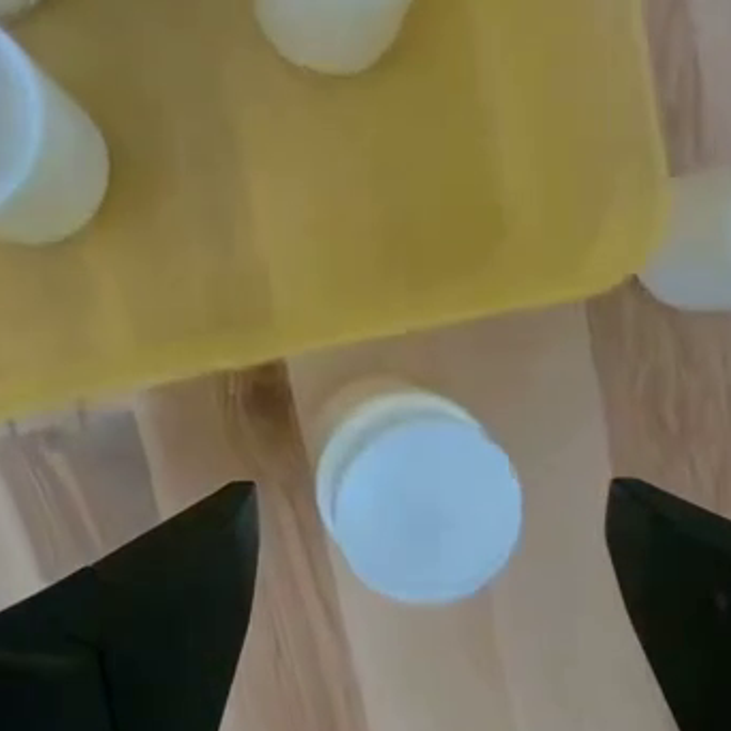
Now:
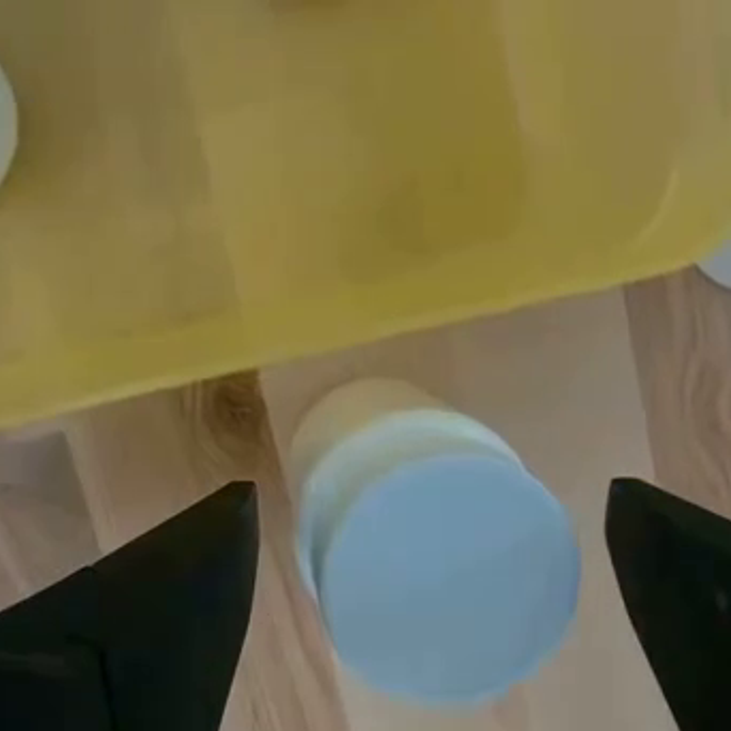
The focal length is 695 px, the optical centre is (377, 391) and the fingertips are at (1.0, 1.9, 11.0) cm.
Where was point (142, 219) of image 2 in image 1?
[201, 242]
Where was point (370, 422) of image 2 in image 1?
[374, 402]
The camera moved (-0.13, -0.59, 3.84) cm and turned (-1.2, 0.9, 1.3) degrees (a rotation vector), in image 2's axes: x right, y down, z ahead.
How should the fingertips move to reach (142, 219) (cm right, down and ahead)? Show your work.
In image 1: (201, 242)
Lens distortion: small
Corrected for the turn = (201, 242) rotated by (1.2, -0.9, -1.3) degrees = (185, 230)
Disparity in x = 185 − 142 = 43 px
Pixels from centre = 185 − 377 = -192 px
Depth = (focal length × move right − pixels from centre × move ahead) ÷ disparity = (695 × (-0.13) − (-192) × 3.84) ÷ 43 = (-90.35 − (-737.28)) ÷ 43 = 646.93 ÷ 43 = 15.0 cm
Right of the camera = (x − centre x) × depth ÷ focal length = (142 − 377) × 15.0 ÷ 695 = -5.1 cm
Down from the camera = (y − centre y) × depth ÷ focal length = (219 − 391) × 15.0 ÷ 695 = -3.7 cm
From the fingertips = (right, down, depth) − fingertips = (-5.1, -3.7, 15.0) − (1.0, 1.9, 11.0) = (-6.1, -5.6, 4.0) cm
Is that point where the fingertips would close? no
